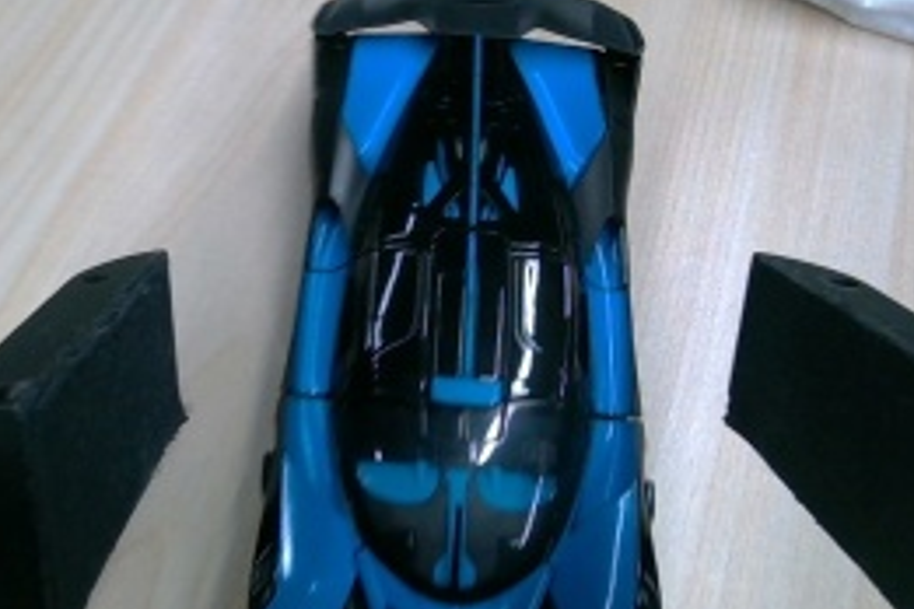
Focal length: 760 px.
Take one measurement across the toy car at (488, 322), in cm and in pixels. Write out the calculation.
True size ≈ 6.1 cm
Endpoints: (295, 322), (628, 322)
Size in pixels = 628 − 295 = 333 px
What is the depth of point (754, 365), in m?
0.095
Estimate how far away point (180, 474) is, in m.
0.152
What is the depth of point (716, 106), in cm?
18.8
